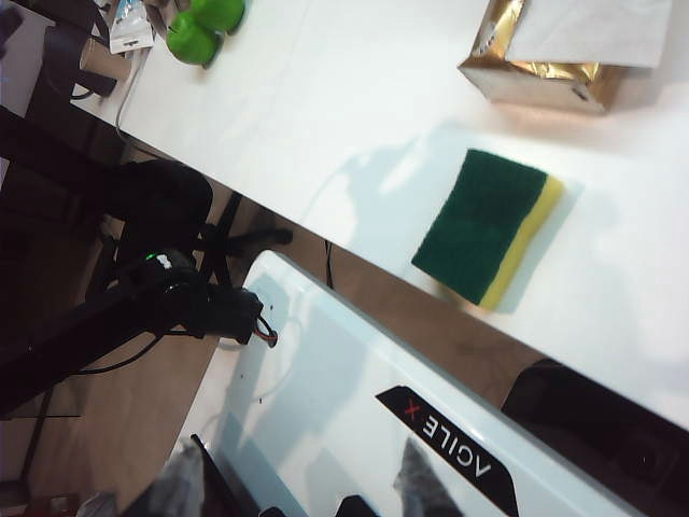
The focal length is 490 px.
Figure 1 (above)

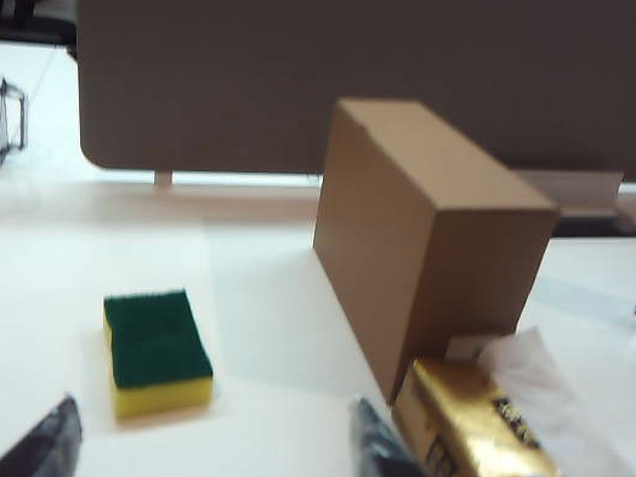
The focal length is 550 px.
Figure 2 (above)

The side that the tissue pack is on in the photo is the right.
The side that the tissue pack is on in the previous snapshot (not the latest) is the right.
